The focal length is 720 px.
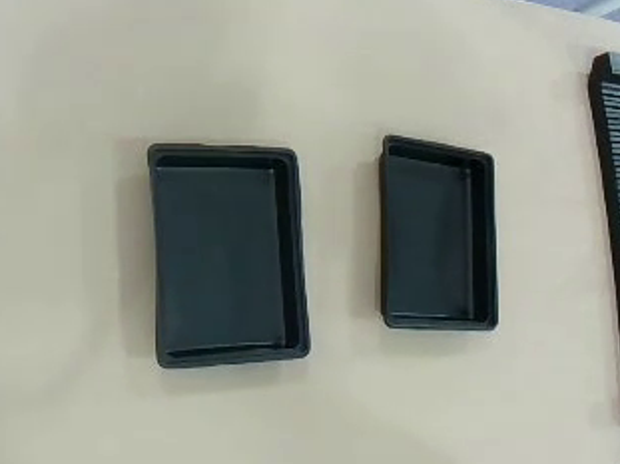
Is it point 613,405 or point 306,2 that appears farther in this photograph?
point 613,405

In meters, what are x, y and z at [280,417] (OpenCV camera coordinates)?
(-0.027, 0.169, 0.642)

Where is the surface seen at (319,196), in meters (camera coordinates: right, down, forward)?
(0.010, -0.035, 0.691)

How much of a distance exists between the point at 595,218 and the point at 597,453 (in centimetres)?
29.1

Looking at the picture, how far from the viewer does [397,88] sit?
748 millimetres

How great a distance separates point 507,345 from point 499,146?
0.225 metres

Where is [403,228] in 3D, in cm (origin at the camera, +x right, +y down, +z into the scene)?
(9.5, -0.5, 72.6)

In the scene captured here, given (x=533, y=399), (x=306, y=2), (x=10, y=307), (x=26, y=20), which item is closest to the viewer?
(x=10, y=307)

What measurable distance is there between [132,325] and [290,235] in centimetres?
16.2

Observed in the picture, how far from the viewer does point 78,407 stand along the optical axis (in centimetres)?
56.8

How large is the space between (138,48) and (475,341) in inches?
17.80

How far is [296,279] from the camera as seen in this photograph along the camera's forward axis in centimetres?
64.2

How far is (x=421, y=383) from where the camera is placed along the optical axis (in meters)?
0.712

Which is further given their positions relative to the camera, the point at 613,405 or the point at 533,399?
the point at 613,405

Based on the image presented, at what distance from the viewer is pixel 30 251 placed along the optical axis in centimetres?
56.9

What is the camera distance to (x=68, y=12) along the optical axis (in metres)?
0.611

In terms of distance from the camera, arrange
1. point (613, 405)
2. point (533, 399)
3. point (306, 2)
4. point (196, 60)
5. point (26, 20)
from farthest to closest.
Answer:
point (613, 405) > point (533, 399) > point (306, 2) > point (196, 60) > point (26, 20)

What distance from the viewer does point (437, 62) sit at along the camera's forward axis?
77.6 cm

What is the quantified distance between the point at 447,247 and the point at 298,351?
0.215 meters

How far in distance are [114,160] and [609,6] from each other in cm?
111.7

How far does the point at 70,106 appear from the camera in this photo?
1.972ft

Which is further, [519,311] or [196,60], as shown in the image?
[519,311]

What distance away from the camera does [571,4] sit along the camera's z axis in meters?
2.200
